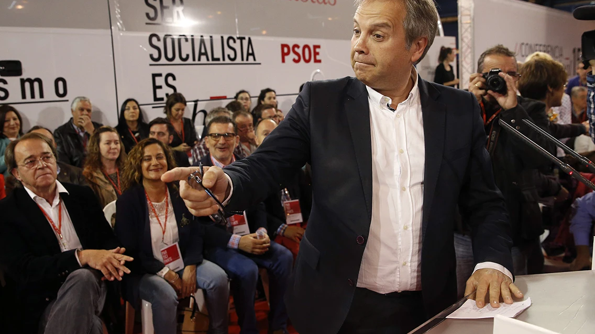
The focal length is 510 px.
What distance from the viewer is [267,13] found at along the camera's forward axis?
5.82m

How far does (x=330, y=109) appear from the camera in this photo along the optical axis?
1.48 m

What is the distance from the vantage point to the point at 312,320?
60.0 inches

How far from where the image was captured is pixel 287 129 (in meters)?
1.46

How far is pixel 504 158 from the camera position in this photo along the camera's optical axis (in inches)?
98.1

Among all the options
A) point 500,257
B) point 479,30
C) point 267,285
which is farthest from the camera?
point 479,30

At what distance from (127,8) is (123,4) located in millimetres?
49

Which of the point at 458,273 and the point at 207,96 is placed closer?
the point at 458,273

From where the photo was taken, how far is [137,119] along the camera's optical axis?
485 centimetres

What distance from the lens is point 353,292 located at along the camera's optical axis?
1443mm

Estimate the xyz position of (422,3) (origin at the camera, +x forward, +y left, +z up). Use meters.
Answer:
(1.43, -0.35, 0.46)

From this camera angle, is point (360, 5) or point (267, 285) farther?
point (267, 285)

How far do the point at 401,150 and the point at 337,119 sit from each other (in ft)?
0.66

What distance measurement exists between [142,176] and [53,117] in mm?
1658

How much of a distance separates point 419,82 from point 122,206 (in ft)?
7.23

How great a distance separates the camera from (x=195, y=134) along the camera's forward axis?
5412 millimetres

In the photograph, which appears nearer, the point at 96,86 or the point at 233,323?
the point at 233,323

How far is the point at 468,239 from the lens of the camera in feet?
7.55

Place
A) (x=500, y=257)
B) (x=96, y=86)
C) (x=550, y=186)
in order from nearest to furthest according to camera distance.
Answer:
(x=500, y=257)
(x=550, y=186)
(x=96, y=86)

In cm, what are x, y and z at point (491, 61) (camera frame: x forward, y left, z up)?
(262, -99, 54)

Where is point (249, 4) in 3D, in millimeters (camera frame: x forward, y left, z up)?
(5625, 527, 1791)

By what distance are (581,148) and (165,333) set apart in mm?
3824

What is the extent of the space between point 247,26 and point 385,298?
4643 mm
